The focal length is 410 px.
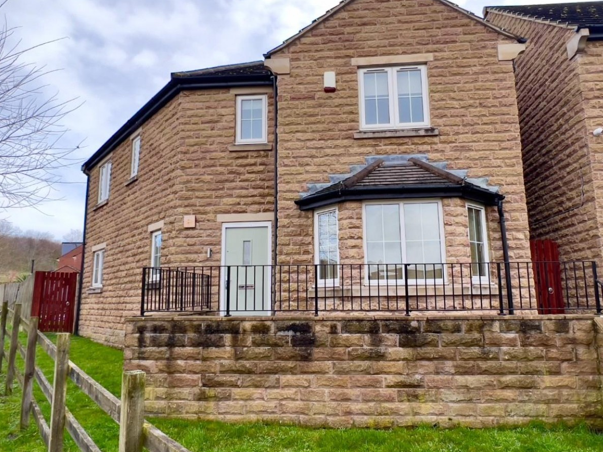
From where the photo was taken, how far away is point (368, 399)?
5.84 meters

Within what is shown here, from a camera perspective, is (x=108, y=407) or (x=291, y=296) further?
(x=291, y=296)

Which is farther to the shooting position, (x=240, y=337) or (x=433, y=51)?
(x=433, y=51)

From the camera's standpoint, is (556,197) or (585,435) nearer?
(585,435)

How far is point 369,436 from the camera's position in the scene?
535 cm

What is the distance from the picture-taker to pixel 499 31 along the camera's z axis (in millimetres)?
8852

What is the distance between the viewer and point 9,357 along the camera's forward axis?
7208 mm

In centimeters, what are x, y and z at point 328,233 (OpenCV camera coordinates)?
(56, 15, 848)

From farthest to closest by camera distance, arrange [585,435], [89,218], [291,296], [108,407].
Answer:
[89,218], [291,296], [585,435], [108,407]

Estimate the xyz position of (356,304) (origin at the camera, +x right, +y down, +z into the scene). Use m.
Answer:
(1.05, 1.51, 7.77)

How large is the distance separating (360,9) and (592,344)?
8155 millimetres

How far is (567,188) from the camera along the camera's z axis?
9.18 m

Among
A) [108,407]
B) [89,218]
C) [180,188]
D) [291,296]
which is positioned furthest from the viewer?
[89,218]

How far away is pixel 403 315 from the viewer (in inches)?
241

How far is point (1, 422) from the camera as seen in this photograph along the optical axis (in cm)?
615

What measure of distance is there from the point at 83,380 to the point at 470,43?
31.1ft

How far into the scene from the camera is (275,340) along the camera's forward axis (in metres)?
6.13

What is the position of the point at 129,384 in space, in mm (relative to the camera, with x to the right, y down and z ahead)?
(-926, 858, 2240)

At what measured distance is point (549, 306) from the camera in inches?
336

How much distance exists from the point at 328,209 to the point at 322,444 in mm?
4525

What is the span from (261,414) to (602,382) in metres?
4.79

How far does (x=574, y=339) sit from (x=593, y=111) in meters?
5.44

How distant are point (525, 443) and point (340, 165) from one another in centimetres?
593
